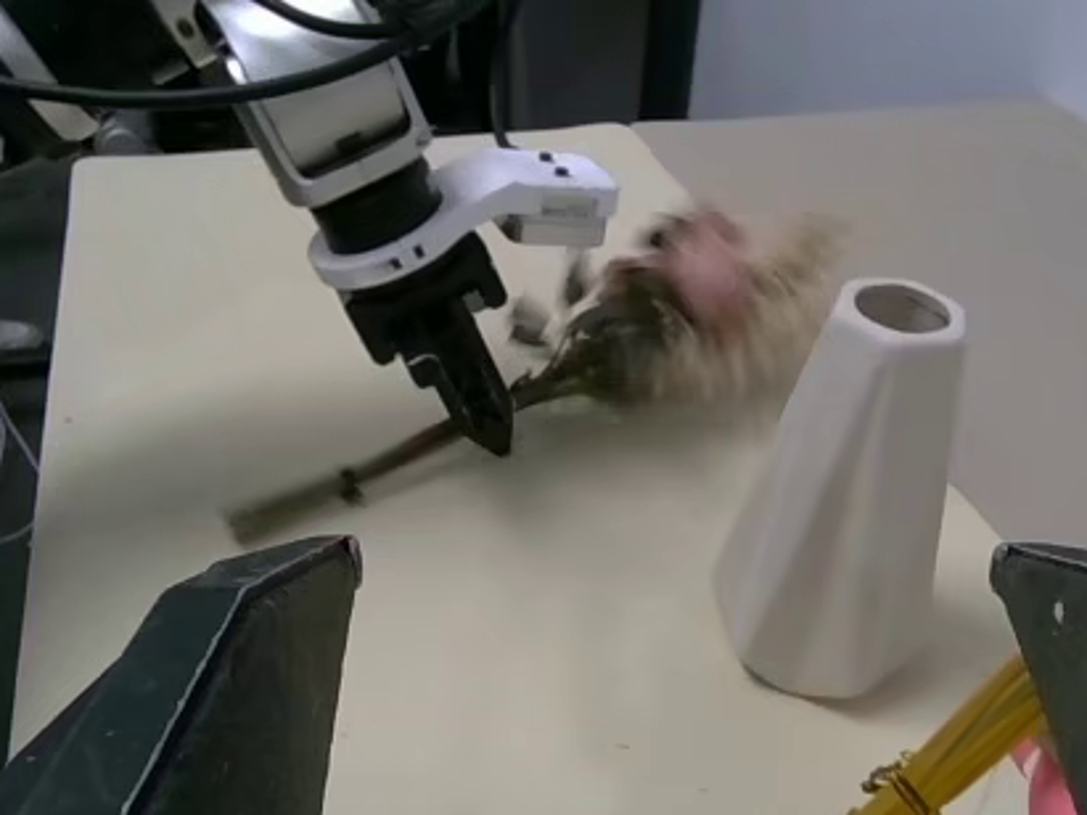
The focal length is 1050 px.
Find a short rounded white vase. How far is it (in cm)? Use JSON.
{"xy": [829, 559], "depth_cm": 33.3}
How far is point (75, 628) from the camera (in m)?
0.367
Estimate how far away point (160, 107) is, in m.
0.328
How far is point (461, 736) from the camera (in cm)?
34.4
